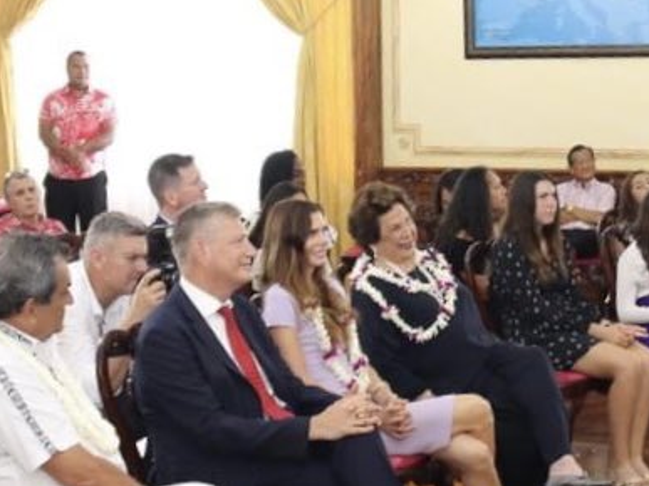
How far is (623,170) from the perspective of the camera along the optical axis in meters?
9.96

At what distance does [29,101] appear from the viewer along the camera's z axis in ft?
39.1

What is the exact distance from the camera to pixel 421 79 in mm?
10508

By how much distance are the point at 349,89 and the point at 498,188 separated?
366cm

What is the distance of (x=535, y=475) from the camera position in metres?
5.75

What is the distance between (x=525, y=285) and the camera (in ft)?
21.1

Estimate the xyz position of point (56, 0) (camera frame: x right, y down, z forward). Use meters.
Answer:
(-1.60, -1.45, 11.81)

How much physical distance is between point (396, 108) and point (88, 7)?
7.47ft

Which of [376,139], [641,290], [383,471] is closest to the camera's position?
[383,471]

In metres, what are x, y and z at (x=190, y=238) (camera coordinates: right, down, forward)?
(-0.31, -0.01, 4.54)

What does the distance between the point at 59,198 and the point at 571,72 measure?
9.34 feet

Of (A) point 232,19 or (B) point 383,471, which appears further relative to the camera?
(A) point 232,19

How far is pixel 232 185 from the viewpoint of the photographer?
11381 mm

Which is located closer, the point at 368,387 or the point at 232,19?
the point at 368,387

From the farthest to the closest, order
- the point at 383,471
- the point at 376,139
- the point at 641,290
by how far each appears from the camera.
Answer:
1. the point at 376,139
2. the point at 641,290
3. the point at 383,471

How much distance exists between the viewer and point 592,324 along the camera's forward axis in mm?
6542

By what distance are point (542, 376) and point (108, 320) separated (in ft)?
4.25

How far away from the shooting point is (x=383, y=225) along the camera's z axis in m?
5.70

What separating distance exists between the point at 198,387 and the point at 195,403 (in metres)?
0.04

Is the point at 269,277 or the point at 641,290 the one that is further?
the point at 641,290

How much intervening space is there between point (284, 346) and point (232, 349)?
0.61 m

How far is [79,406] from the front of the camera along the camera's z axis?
4108 mm

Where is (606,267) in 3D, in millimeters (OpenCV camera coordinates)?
(1061, 91, 7289)
